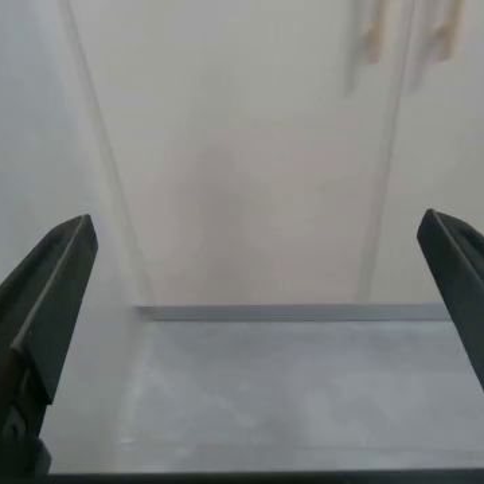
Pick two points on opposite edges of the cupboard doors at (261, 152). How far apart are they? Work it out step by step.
Physical span ≈ 40.0 cm
Opposite edges: (112, 152), (387, 152)
Span in the image = 387 - 112 = 275 px
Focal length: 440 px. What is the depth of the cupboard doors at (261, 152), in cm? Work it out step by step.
Depth = focal length · physical span / span in the image = 440 · 40.0 / 275 = 64.0 cm
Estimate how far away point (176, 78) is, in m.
0.566
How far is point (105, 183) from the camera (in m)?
0.672
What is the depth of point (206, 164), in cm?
64.6
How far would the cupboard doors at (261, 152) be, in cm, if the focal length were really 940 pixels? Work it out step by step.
Depth = focal length · physical span / span in the image = 940 · 40.0 / 275 = 136.7 cm
